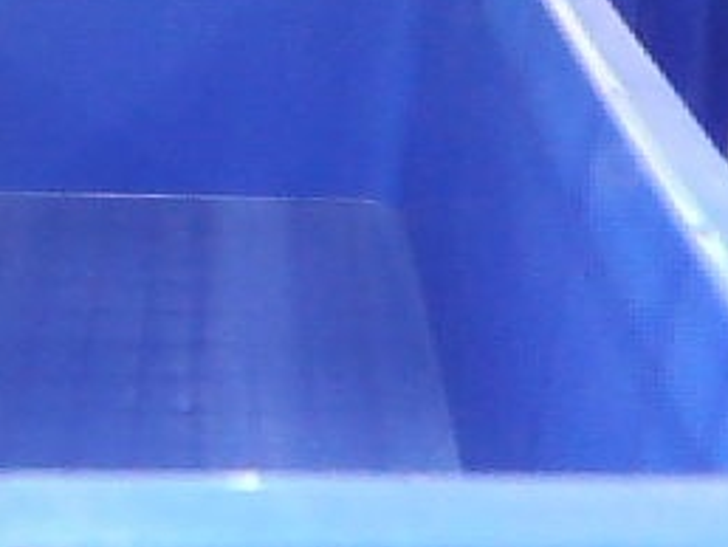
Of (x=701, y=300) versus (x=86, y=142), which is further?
(x=86, y=142)

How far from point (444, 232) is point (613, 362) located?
203 mm

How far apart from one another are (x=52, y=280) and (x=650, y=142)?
29.4cm

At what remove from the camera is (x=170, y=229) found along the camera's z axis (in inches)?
22.15

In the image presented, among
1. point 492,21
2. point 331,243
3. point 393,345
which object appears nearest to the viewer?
point 492,21

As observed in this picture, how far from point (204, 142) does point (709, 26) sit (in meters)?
0.20

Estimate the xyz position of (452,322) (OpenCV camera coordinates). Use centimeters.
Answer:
(2.9, 1.7, 47.3)

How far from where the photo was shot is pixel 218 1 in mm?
553

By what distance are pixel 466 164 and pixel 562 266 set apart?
0.13 metres

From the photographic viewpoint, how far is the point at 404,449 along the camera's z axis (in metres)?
0.45

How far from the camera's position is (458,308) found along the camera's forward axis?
0.47 meters

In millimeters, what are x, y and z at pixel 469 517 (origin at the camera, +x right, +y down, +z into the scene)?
(13, 31, 182)

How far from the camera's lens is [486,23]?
435 millimetres

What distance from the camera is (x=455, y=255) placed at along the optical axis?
0.48 m

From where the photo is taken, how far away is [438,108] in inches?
19.96

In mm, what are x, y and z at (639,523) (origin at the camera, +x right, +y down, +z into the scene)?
(35, 32, 186)

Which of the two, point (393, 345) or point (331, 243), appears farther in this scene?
point (331, 243)

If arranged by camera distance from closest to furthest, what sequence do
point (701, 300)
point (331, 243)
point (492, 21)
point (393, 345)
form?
point (701, 300) < point (492, 21) < point (393, 345) < point (331, 243)

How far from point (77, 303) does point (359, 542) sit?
351 mm

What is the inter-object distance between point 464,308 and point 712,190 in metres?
0.19

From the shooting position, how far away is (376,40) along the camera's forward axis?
562mm

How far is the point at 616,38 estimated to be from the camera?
33.8cm
